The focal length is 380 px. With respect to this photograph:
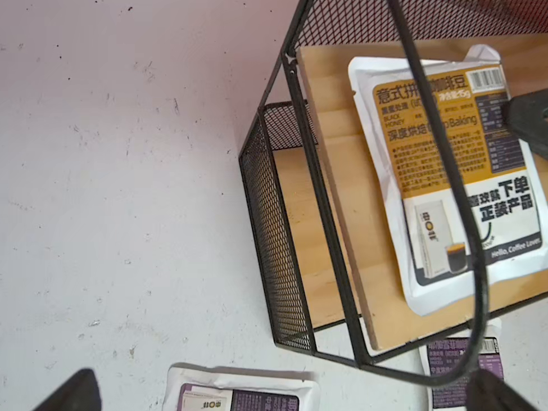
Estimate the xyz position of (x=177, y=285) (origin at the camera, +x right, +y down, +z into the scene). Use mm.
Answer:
(-79, 61, 319)

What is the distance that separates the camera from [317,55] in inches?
7.95

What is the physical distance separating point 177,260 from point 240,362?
95 mm

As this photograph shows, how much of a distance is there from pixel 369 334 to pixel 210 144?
0.747 ft

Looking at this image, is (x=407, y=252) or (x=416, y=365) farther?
(x=416, y=365)

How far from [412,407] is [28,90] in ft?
1.39

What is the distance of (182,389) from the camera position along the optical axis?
0.30 metres

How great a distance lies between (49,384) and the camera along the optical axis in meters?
0.28

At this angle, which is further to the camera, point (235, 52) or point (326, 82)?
point (235, 52)

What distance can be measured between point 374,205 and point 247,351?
190 mm

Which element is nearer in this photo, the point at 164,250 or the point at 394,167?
the point at 394,167

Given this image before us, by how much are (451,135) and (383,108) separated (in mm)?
39

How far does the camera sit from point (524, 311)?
0.40m

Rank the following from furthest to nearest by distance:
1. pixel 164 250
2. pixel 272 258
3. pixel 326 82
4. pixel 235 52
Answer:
1. pixel 235 52
2. pixel 164 250
3. pixel 272 258
4. pixel 326 82

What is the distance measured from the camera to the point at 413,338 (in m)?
0.18

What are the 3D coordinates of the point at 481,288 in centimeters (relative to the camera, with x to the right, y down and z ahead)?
(5.6, 2.0, 10.1)

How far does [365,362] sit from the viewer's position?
0.581 ft

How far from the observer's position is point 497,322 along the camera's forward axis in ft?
1.24

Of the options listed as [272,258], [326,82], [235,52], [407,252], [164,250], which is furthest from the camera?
[235,52]

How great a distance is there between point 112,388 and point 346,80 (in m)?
0.27

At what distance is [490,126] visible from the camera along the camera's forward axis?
7.71 inches

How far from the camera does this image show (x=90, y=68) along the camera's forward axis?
33.6cm

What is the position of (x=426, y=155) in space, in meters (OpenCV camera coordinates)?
(0.074, -0.023, 0.180)
